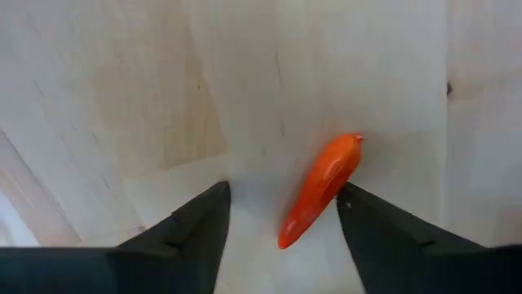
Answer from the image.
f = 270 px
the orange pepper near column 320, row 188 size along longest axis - 5.6 centimetres
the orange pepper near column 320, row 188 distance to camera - 9.9 centimetres
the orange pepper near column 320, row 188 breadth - 1.3 centimetres
